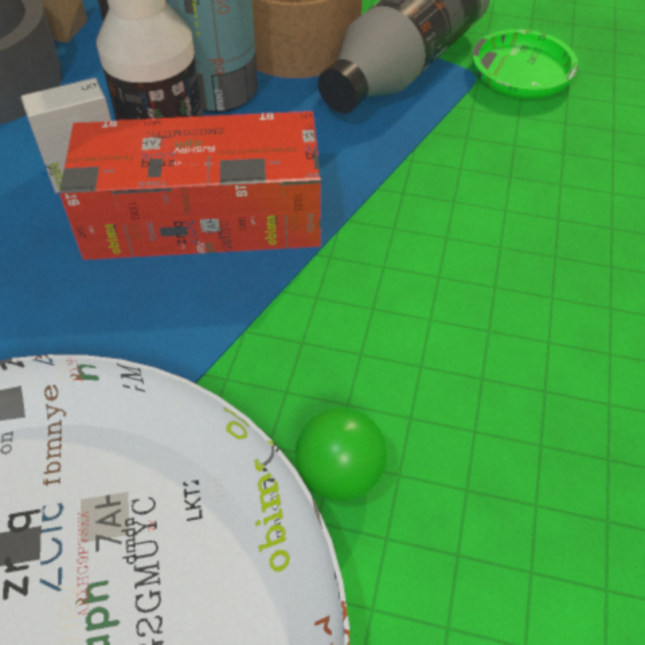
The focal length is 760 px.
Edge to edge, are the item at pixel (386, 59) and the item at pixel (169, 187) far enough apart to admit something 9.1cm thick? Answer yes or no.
no

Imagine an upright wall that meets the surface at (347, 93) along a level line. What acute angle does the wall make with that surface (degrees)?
1°

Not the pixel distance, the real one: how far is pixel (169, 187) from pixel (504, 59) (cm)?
28.2cm

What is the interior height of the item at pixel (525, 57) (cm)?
0.8cm

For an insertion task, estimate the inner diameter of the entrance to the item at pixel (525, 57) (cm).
6.3cm

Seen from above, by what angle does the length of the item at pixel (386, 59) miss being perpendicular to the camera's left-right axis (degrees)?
35°

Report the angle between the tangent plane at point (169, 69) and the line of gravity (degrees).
0°

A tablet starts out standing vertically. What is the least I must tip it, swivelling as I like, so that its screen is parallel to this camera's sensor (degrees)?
52°

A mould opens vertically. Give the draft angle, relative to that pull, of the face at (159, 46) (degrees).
32°

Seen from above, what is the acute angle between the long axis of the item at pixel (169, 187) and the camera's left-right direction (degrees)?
5°

